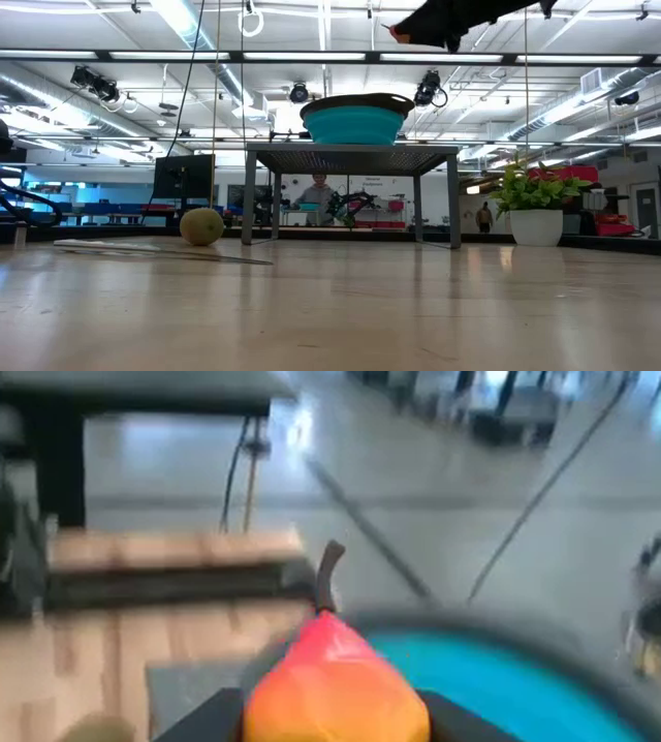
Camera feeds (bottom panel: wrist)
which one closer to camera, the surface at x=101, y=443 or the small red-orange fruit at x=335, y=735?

small red-orange fruit at x=335, y=735

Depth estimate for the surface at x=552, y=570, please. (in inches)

114.3

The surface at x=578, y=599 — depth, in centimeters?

270.6

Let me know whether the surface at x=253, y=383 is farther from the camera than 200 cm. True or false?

false

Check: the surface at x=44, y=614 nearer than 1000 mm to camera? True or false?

true

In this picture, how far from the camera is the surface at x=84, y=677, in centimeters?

56.0

